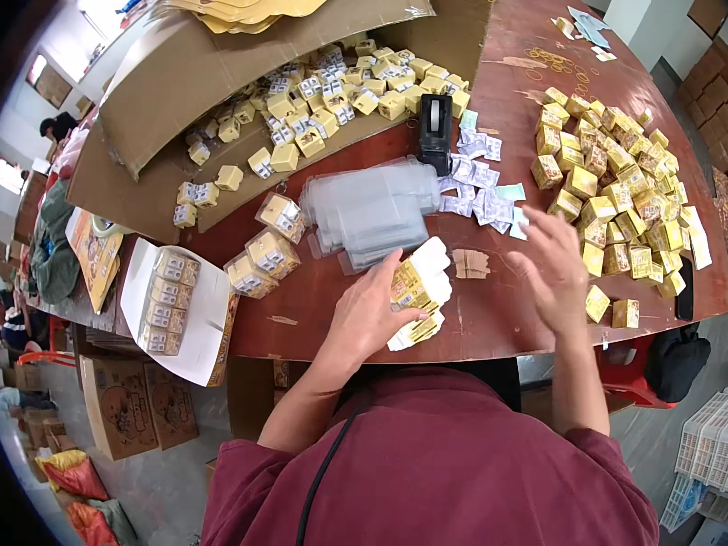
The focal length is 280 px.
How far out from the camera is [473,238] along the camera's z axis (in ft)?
1.420

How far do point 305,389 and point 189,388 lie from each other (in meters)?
1.219

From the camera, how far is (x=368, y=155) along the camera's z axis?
19.78 inches

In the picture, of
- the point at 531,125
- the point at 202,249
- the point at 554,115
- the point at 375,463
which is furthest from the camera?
the point at 202,249

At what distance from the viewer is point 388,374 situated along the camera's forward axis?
0.447 m

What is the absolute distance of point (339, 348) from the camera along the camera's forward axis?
0.311 m

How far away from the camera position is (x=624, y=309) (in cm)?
31.5

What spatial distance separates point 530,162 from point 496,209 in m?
0.139

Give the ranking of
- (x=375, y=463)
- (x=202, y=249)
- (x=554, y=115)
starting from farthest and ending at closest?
(x=202, y=249) > (x=554, y=115) > (x=375, y=463)

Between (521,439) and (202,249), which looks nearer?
(521,439)

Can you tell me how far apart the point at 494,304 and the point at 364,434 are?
291 mm

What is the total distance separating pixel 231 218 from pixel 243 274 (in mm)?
184

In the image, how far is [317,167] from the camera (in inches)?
20.35

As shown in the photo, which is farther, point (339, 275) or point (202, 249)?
point (202, 249)

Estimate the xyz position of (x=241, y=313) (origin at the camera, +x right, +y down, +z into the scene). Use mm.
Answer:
(-230, 73, 481)

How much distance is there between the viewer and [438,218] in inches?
17.68

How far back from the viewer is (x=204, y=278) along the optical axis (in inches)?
19.49

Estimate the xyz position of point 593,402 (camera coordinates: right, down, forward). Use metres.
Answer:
(0.292, 0.170, 0.240)

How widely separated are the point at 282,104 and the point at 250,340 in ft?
1.483

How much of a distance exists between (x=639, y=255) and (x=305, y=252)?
59.0 centimetres

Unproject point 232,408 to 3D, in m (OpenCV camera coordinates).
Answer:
(-0.424, 0.419, 0.734)

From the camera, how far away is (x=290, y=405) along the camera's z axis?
0.317m
